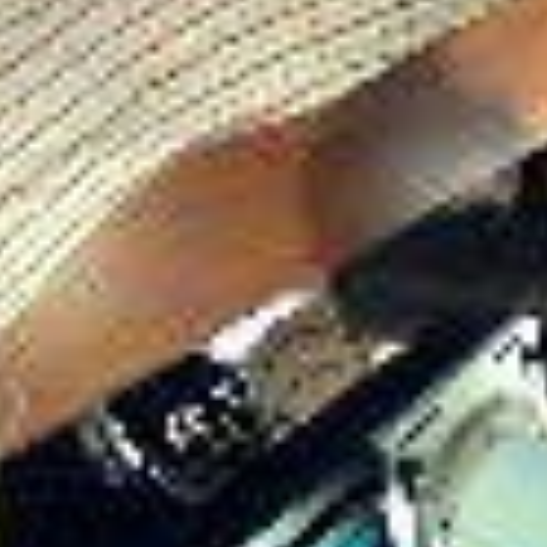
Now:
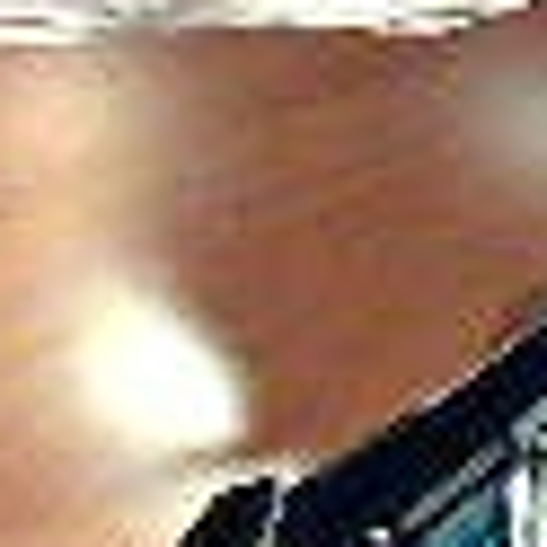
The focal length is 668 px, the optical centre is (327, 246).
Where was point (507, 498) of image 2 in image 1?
[385, 519]
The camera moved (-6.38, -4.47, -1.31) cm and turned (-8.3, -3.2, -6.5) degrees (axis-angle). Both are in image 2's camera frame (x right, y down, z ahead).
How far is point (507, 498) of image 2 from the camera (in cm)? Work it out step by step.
Same point in image 1: (385, 519)
Lens distortion: too large to triangulate
Estimated depth: about 34.9 cm
